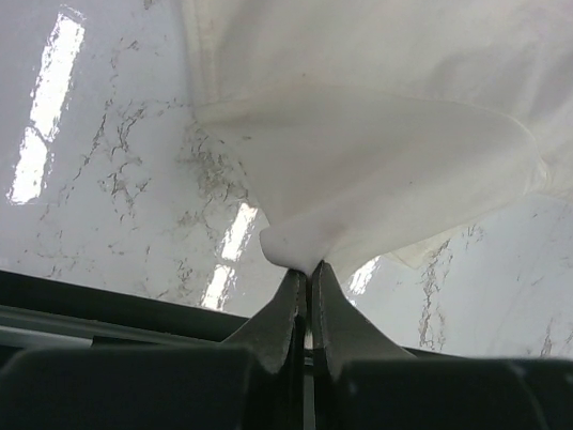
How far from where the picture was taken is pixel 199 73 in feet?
0.666

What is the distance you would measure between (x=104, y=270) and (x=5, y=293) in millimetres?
46

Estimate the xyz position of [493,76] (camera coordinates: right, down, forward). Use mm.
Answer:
(126, -84, 247)

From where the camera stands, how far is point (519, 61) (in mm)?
249

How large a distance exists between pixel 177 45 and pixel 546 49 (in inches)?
8.74

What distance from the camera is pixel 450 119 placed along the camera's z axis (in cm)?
24.9

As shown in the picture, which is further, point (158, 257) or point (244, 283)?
point (244, 283)

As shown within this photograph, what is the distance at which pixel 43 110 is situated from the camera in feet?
0.621

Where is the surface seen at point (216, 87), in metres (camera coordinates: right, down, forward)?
(-0.034, -0.062, 0.207)

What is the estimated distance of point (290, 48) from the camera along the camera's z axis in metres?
0.210

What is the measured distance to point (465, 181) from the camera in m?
0.260

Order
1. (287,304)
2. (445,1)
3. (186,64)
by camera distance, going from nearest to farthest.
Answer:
(287,304)
(186,64)
(445,1)

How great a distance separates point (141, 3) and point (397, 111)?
0.141m

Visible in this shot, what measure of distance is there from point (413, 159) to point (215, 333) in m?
0.157

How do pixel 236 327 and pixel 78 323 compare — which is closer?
pixel 78 323

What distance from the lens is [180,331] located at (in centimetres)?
24.8

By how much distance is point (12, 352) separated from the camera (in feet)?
0.711

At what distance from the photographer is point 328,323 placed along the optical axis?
0.091 meters

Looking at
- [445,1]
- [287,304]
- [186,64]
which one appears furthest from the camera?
[445,1]

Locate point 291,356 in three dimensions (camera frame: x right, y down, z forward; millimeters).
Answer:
(1, 26, 77)

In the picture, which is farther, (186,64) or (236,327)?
(236,327)

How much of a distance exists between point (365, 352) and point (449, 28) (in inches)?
8.54

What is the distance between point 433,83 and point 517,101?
64 mm
